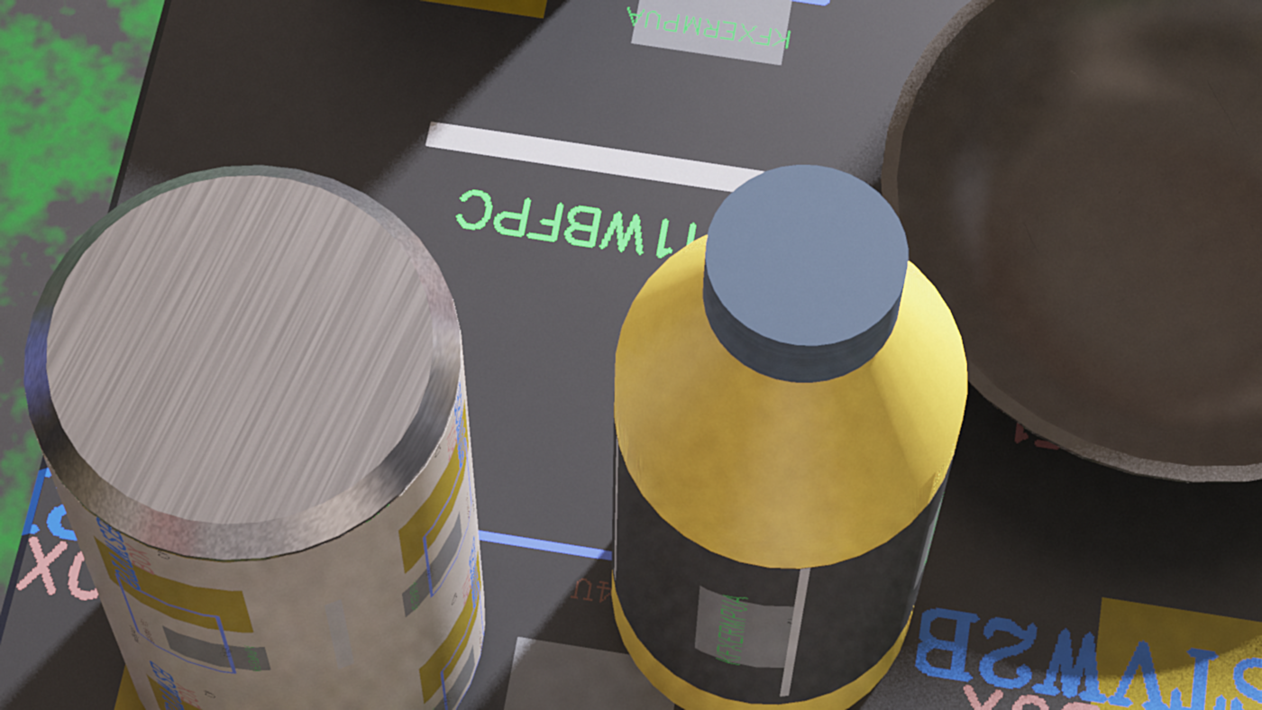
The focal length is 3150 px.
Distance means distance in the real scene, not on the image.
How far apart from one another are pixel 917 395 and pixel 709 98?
0.159 meters

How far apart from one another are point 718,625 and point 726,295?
8.8cm

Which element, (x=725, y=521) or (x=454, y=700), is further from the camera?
(x=454, y=700)

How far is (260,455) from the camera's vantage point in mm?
465

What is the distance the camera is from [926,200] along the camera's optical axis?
605 millimetres

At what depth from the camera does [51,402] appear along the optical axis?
0.469 meters

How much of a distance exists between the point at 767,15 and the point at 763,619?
16.3cm

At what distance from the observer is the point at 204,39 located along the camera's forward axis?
0.637m

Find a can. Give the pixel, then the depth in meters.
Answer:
(265, 445), 0.466 meters

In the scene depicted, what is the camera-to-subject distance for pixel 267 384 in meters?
0.470

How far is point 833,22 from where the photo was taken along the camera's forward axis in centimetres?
64.0

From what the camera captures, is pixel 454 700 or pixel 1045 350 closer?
pixel 454 700

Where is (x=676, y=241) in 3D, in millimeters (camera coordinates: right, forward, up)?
(9, 618, 22)

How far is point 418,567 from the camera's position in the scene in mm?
498

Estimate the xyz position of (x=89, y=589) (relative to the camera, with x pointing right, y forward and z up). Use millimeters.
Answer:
(-101, 586, -44)

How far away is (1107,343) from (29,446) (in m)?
0.928

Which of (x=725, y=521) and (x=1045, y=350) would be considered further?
(x=1045, y=350)

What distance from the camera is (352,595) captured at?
0.487 metres
